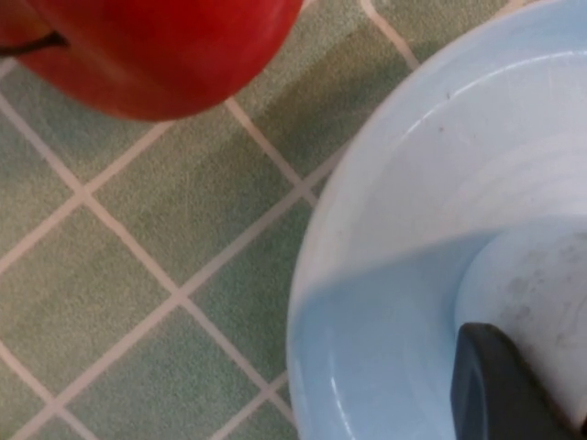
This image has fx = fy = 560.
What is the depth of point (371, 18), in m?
0.161
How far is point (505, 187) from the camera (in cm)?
16.3
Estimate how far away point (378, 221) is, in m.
0.160
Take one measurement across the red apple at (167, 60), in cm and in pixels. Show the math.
Physical size ≈ 5.6 cm
Edges: (17, 60), (270, 60)
Apparent size = 270 − 17 = 253 px
